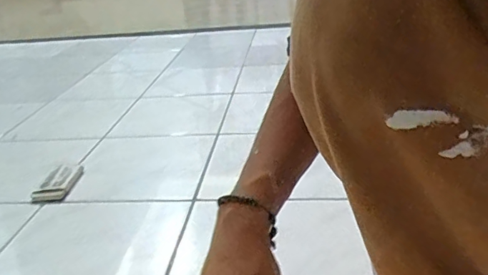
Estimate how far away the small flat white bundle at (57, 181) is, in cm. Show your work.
Opposite edges: (31, 201), (83, 167)
True span ~ 13.4 cm
Span in the image = sqrt((83 - 31)**2 + (201 - 167)**2) = 62 px
Focal length ~ 450 px
Distance = focal length * true span / span in the image = 450 * 13.4 / 62 = 97.3 cm
